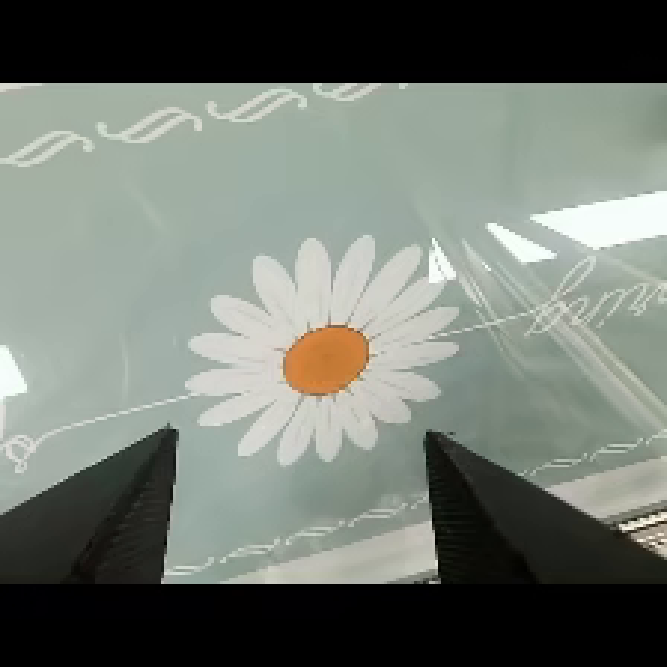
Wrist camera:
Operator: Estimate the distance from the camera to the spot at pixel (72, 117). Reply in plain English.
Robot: Maybe 21.6 centimetres.
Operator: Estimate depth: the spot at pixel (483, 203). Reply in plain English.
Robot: Maybe 27.4 centimetres.
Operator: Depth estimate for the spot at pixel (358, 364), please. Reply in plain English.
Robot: Approximately 30.7 centimetres.
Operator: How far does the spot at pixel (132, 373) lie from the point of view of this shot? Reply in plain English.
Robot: 27.8 centimetres, roughly.
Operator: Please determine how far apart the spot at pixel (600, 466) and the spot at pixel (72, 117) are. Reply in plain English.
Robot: Looks like 32.9 centimetres.
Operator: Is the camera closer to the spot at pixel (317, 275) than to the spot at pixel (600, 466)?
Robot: Yes.
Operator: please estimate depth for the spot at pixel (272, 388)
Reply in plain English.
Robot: I'd say 30.2 centimetres.
